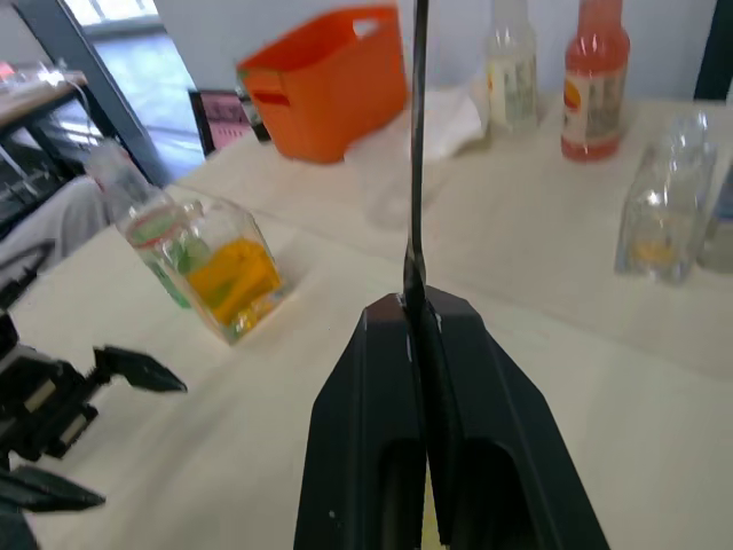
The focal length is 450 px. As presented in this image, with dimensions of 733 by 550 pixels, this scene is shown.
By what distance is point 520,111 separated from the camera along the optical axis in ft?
1.837

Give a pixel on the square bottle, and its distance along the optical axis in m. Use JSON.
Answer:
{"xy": [229, 276], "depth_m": 0.434}

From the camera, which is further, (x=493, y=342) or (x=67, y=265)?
(x=67, y=265)

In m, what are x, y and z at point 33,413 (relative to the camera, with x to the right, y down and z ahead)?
(-0.215, 0.091, 0.286)

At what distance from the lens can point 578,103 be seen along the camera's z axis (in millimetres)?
479

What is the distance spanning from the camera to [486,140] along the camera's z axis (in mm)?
621

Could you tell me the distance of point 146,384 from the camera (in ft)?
1.055

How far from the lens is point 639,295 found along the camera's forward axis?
0.384 meters

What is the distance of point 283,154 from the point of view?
72.1 centimetres

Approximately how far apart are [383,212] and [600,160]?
10.37 inches

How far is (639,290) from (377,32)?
470mm

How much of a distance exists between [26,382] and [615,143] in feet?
1.962

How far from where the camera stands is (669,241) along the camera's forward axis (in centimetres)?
35.0

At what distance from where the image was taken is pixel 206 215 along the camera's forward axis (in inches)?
16.33

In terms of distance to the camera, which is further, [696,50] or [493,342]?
[696,50]

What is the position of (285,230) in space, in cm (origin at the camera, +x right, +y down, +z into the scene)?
(-10.5, -5.3, 58.1)

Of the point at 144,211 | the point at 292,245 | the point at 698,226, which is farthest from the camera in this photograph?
the point at 292,245

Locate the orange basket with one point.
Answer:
[326,80]

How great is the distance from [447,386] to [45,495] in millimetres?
271
